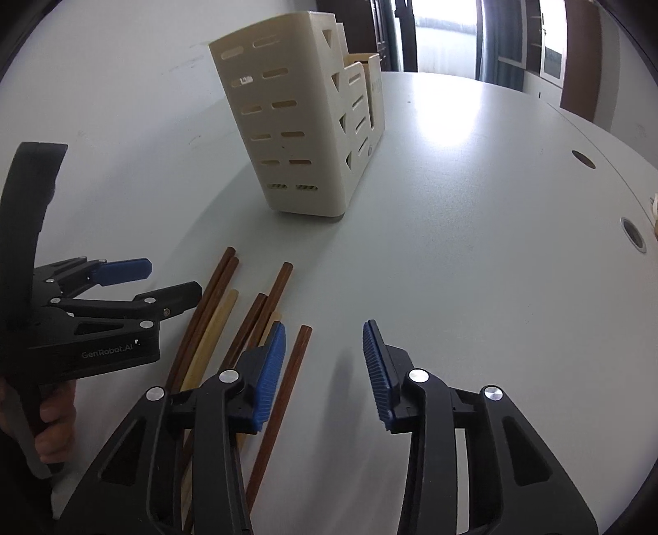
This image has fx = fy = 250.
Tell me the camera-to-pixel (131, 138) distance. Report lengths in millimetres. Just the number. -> 493
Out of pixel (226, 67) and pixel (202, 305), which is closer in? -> pixel (226, 67)
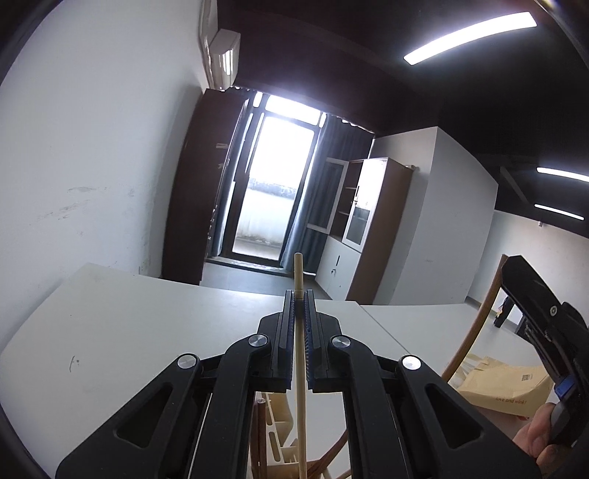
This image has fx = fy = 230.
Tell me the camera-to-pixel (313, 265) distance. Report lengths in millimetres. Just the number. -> 3207
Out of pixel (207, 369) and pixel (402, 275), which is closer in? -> pixel (207, 369)
